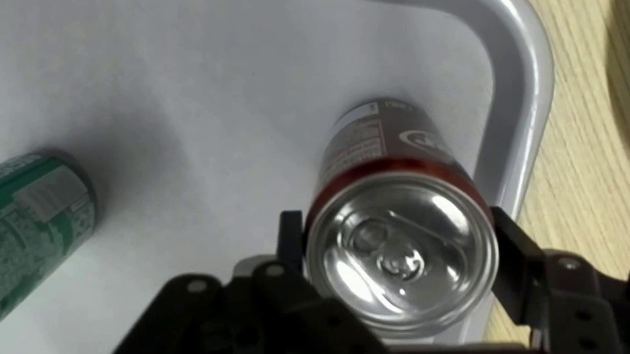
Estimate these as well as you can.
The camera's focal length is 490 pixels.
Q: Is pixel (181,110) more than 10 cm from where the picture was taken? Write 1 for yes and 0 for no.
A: 1
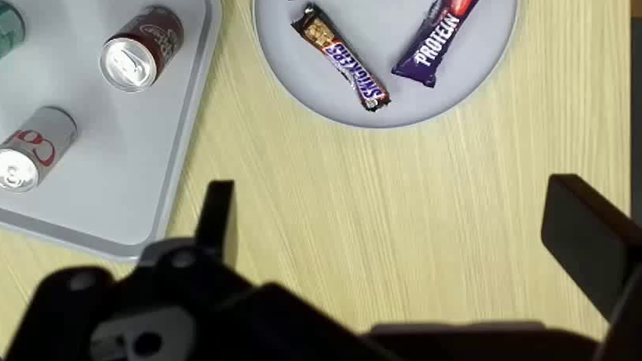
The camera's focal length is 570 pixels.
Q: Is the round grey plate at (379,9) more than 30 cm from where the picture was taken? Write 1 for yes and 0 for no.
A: 1
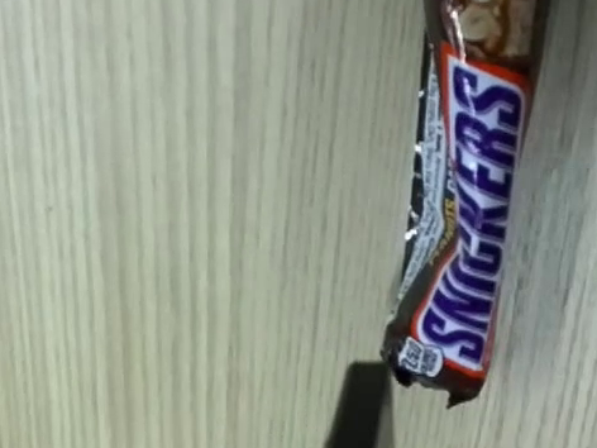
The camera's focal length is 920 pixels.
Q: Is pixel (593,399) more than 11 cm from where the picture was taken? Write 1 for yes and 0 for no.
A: 1
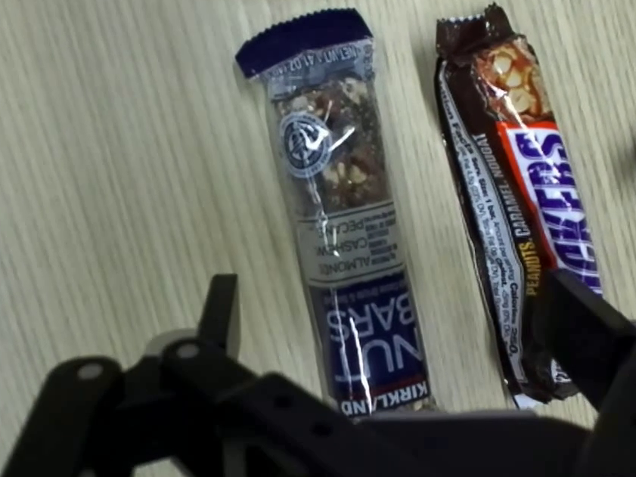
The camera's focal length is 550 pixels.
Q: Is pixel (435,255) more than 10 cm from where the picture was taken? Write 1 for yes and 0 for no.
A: 1
